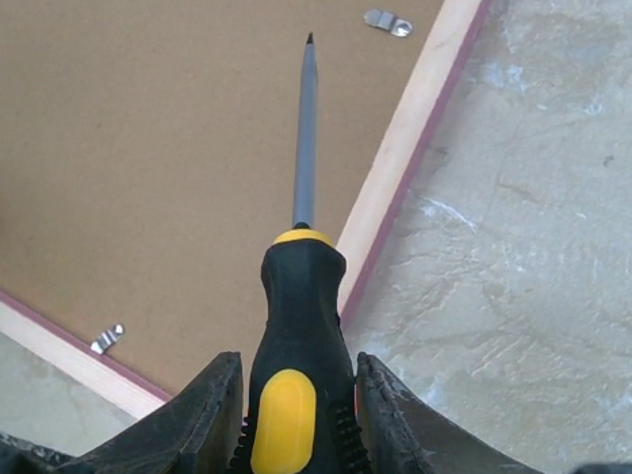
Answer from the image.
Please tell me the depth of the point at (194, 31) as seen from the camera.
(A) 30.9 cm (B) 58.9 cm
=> A
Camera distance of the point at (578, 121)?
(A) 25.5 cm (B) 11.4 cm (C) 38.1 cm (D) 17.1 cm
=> A
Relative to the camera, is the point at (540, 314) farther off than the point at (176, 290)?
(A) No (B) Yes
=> A
